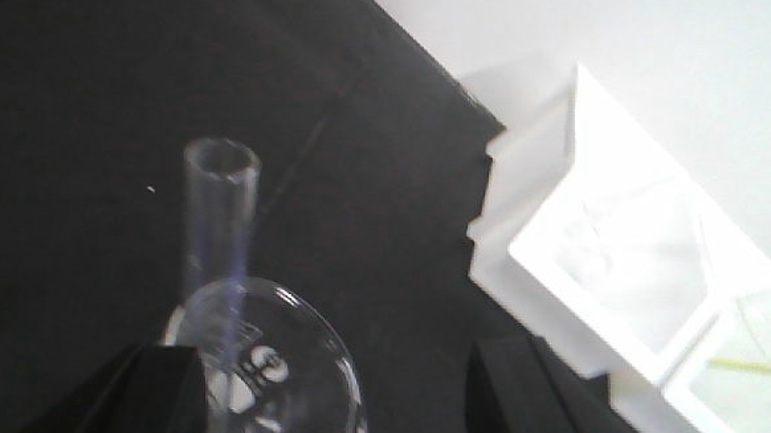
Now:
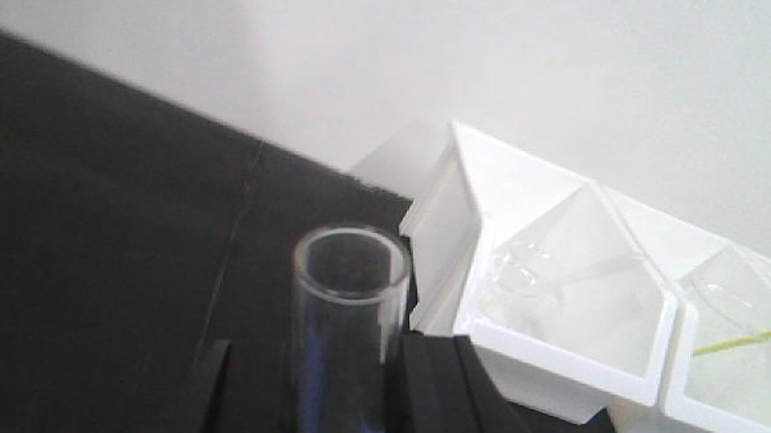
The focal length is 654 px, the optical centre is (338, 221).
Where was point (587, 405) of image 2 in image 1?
[594, 362]
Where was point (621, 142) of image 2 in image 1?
[732, 148]
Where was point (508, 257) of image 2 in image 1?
[579, 209]
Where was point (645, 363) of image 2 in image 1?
[665, 345]
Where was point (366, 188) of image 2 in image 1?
[469, 100]
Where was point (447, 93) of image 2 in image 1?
[585, 37]
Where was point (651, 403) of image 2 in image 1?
[655, 380]
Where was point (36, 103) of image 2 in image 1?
out of view
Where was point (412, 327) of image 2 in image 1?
[469, 236]
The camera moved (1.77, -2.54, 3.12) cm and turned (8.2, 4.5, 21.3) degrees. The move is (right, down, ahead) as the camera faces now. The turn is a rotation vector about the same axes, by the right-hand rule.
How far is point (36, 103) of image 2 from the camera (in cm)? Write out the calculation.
In image 1: out of view, so can't triangulate
Estimated depth ≈ 55.2 cm
